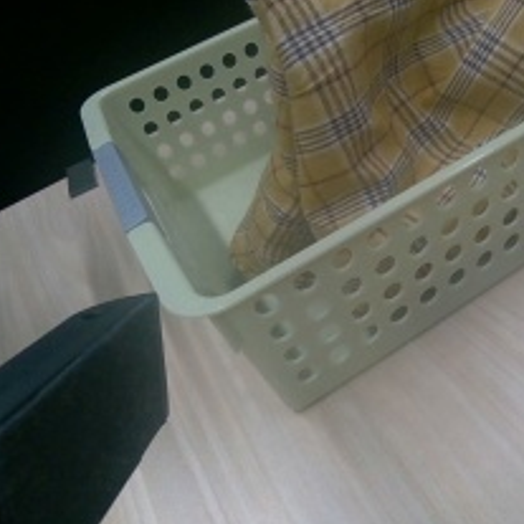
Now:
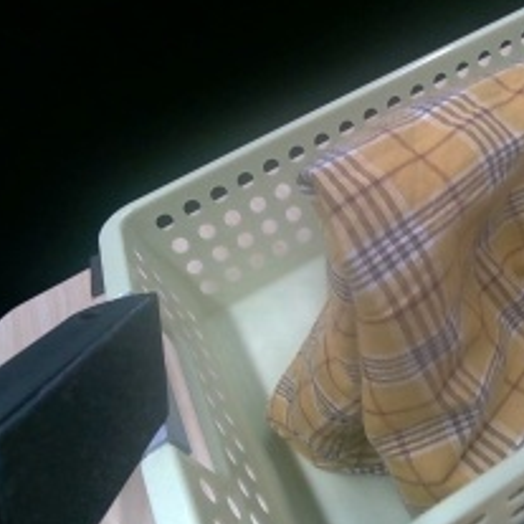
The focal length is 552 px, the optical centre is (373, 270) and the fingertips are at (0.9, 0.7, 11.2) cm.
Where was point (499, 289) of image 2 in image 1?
[408, 112]
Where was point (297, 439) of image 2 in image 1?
[253, 258]
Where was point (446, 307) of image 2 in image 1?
[357, 94]
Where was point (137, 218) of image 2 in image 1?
[114, 100]
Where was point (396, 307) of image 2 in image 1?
[316, 81]
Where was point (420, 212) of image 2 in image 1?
[333, 15]
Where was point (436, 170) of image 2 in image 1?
out of view
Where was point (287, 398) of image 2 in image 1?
[245, 229]
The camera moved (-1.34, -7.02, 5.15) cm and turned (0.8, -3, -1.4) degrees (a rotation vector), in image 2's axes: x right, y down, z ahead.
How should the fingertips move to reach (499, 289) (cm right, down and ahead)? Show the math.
Same point in image 1: (408, 112)
Lens distortion: small
With the camera's turn undone = (408, 112) rotated by (-0.8, 3, 1.4) degrees = (441, 121)
Disparity in y = 121 − 289 = -168 px
Pixels from centre = 121 − 270 = -149 px
Depth = (focal length × move down − pixels from centre × move ahead) ÷ disparity = (552 × (-7.02) − (-149) × 5.15) ÷ (-168) = (-3875.04 − (-767.35)) ÷ (-168) = -3107.69 ÷ (-168) = 18.5 cm
Right of the camera = (x − centre x) × depth ÷ focal length = (499 − 373) × 18.5 ÷ 552 = 4.2 cm
Down from the camera = (y − centre y) × depth ÷ focal length = (289 − 270) × 18.5 ÷ 552 = 0.6 cm
Offset = (right, down, depth) − fingertips = (4.2, 0.6, 18.5) − (0.9, 0.7, 11.2) = (3.3, -0.1, 7.3) cm
If I closed now, would that point be between the fingertips? no
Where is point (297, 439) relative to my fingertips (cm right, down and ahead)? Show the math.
Same point in image 1: (253, 258)
Lens distortion: small
With the camera's turn undone = (253, 258) rotated by (-0.8, 3, 1.4) degrees = (283, 263)
Disparity in y = 263 − 439 = -176 px
Pixels from centre = 263 − 270 = -7 px
Depth = (focal length × move down − pixels from centre × move ahead) ÷ disparity = (552 × (-7.02) − (-7) × 5.15) ÷ (-176) = (-3875.04 − (-36.05)) ÷ (-176) = -3838.99 ÷ (-176) = 21.8 cm
Right of the camera = (x − centre x) × depth ÷ focal length = (297 − 373) × 21.8 ÷ 552 = -3.0 cm
Down from the camera = (y − centre y) × depth ÷ focal length = (439 − 270) × 21.8 ÷ 552 = 6.7 cm
Offset = (right, down, depth) − fingertips = (-3.0, 6.7, 21.8) − (0.9, 0.7, 11.2) = (-3.9, 6.0, 10.6) cm
If I closed now, would that point be between the fingertips? no
